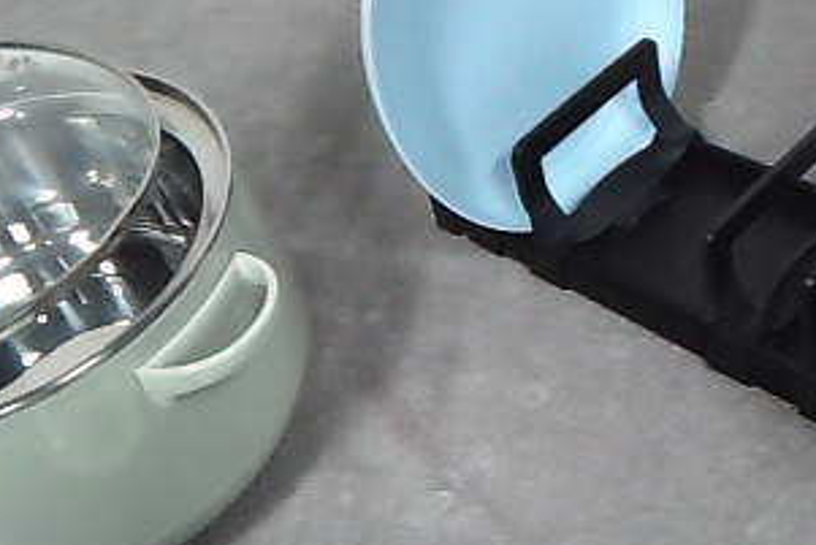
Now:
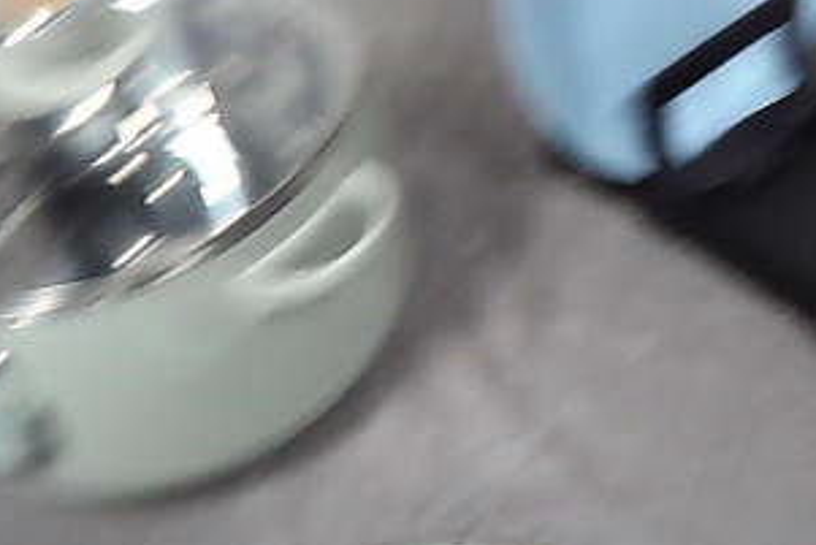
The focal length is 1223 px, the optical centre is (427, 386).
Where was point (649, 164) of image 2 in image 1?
[532, 217]
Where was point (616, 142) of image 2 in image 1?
[498, 200]
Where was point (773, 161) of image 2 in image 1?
[648, 204]
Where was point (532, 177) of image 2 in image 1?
[420, 242]
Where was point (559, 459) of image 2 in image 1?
[476, 511]
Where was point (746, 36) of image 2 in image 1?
[608, 90]
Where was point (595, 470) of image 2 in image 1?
[511, 517]
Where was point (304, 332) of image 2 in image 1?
[214, 414]
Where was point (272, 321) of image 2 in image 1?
[180, 407]
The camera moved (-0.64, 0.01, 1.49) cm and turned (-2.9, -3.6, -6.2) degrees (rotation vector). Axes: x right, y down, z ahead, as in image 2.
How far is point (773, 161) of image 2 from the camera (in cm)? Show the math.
Match in image 1: (648, 204)
Lens distortion: small
With the camera's turn undone = (648, 204) rotated by (2.9, 3.6, 6.2) degrees = (753, 167)
Disparity in x = 753 − 773 = -20 px
Pixels from centre = 753 − 427 = 326 px
Depth = (focal length × move right − pixels from centre × move ahead) / disparity = (1223 × (-0.64) − 326 × 1.49) / (-20) = (-782.72 − 485.74) / (-20) = -1268.46 / (-20) = 63.4 cm
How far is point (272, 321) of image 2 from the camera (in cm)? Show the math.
Match in image 1: (180, 407)
Lens distortion: small
With the camera's turn undone = (180, 407) rotated by (2.9, 3.6, 6.2) degrees = (261, 323)
Disparity in x = 261 − 272 = -11 px
Pixels from centre = 261 − 427 = -166 px
Depth = (focal length × move right − pixels from centre × move ahead) / disparity = (1223 × (-0.64) − (-166) × 1.49) / (-11) = (-782.72 − (-247.34)) / (-11) = -535.38 / (-11) = 48.7 cm
